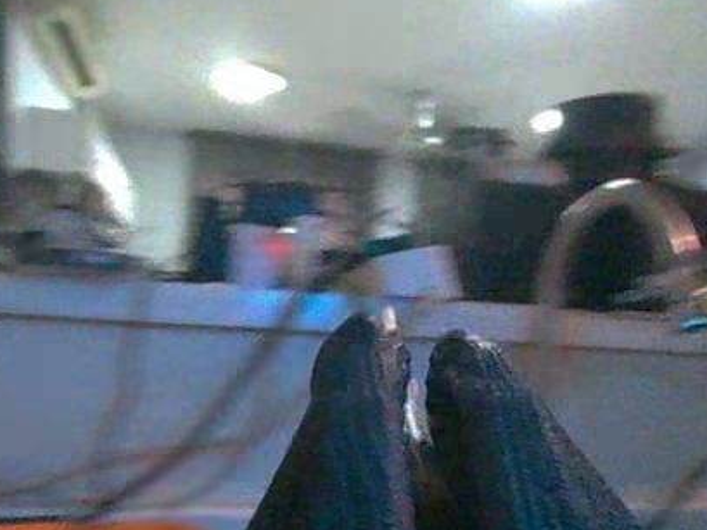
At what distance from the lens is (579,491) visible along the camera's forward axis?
63mm

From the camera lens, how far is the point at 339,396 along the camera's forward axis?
74 millimetres

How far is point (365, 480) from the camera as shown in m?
0.063

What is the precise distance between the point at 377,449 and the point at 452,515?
11mm

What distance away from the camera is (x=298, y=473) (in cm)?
6.6

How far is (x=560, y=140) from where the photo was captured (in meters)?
0.885

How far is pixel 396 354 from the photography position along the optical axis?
3.59 inches

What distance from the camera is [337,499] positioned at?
6.1 centimetres

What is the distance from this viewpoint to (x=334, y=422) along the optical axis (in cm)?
7.0

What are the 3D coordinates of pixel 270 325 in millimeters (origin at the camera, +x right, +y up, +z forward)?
(-73, -55, 609)

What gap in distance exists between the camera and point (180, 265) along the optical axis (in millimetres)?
672

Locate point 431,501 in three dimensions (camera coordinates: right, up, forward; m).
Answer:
(0.008, -0.025, 0.072)

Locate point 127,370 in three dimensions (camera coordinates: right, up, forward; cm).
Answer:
(-19.5, -9.2, 58.7)
